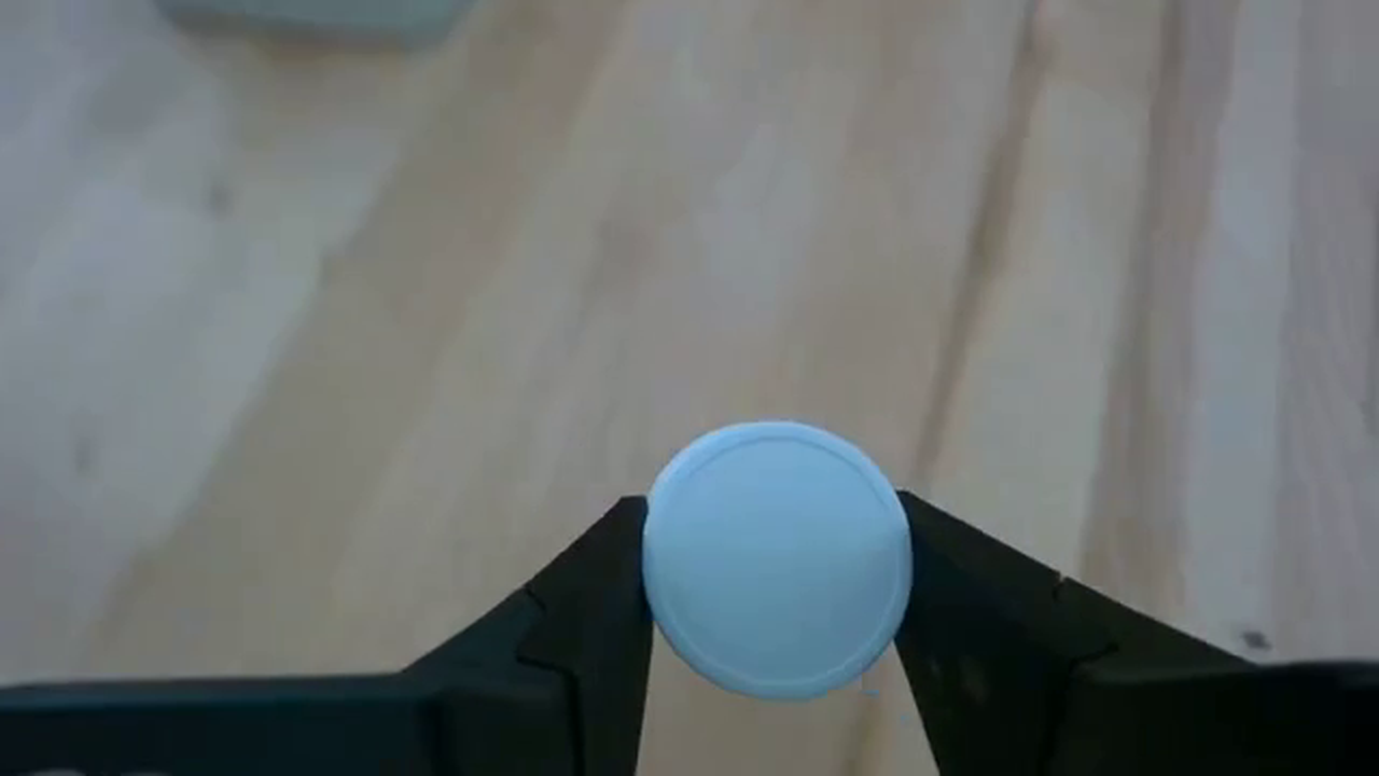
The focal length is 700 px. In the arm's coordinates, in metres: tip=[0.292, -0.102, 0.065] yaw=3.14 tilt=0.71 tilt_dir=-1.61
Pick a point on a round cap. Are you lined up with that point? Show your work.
Round cap: pixel (778, 529)
Where the gripper would land, going straight down: (759, 517)
Error right in the picture ≈ 0.001 m
Error up in the picture ≈ -0.005 m
Picture right, in the arm's axes = (cos(yaw), sin(yaw)) = (cos(3.14), sin(3.14)) = (-1.000, 0.002)
Picture up, in the arm's axes = (-sin(yaw), cos(yaw)) = (-0.002, -1.000)
Move = error right · picture right + error up · picture up = 0.001 · (-1.000, 0.002) + (-0.005) · (-0.002, -1.000) = (-0.001, 0.005) m
New position = tip + move = (0.292, -0.102) + (-0.001, 0.005) = (0.291, -0.097) m
Length of the move = √((-0.001)² + 0.005²) = 0.005 m
Lined up (within 0.02 m)? 0.005 < 0.02, so yes
